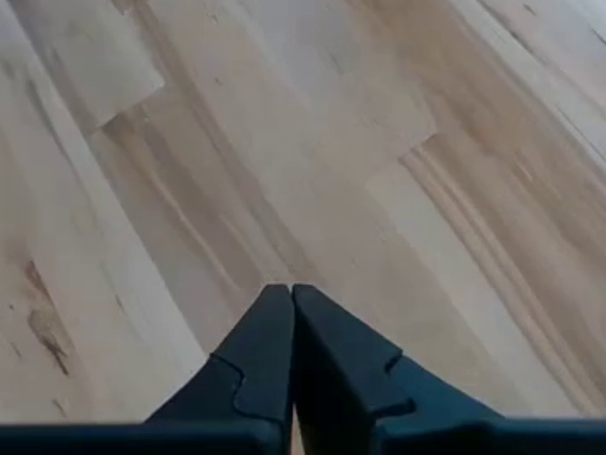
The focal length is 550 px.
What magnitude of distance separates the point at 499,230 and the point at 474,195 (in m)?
0.016

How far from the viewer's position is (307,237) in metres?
0.220

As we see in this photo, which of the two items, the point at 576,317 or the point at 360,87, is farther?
the point at 360,87

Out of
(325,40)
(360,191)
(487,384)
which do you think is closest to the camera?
(487,384)

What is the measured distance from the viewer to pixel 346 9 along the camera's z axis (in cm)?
24.8

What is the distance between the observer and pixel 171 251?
0.728 feet

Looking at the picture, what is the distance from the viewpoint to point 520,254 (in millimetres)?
214

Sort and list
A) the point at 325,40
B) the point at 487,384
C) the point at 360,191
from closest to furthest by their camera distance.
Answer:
the point at 487,384 → the point at 360,191 → the point at 325,40

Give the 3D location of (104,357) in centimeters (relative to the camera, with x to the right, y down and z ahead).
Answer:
(-7.8, 5.1, 21.1)

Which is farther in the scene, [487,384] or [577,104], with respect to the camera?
[577,104]

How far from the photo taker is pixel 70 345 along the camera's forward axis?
0.213m

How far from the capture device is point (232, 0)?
254 mm

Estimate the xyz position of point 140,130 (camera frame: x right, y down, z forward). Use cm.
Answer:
(-7.2, -4.3, 23.8)

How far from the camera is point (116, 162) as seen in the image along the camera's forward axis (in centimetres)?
23.4

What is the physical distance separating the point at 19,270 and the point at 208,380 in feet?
0.625

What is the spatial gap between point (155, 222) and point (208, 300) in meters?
0.040

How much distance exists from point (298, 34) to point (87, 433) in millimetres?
235

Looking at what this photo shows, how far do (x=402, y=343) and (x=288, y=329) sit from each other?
5.18 inches

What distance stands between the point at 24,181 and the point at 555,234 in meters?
0.219

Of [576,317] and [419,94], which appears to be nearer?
[576,317]

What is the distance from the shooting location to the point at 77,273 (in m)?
0.221

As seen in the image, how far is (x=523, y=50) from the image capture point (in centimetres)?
23.7

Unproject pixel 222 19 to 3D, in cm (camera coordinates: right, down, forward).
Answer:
(-3.8, -9.6, 25.2)
